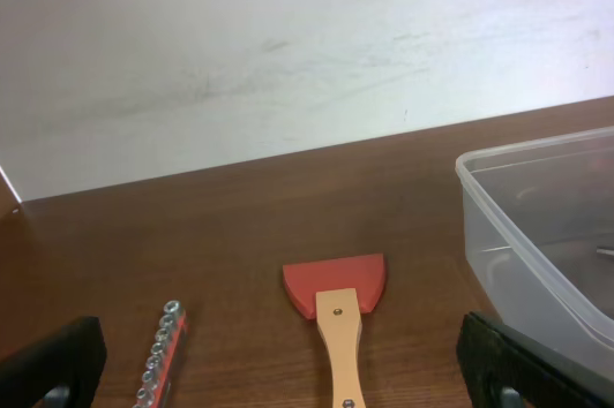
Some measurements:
fingertips to the orange-bladed scraper: 0.243 m
L/R of the container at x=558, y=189 w.r.t. gripper: right
